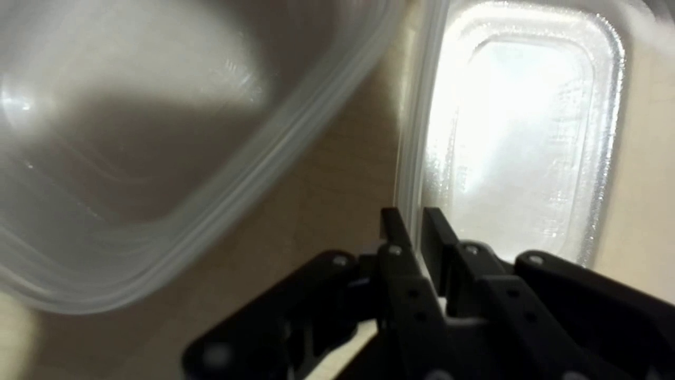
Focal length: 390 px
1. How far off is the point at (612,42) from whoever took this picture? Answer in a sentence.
The point at (612,42) has a depth from the camera of 22.0 cm.
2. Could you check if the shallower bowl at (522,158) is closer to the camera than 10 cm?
No.
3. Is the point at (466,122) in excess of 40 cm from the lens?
No.
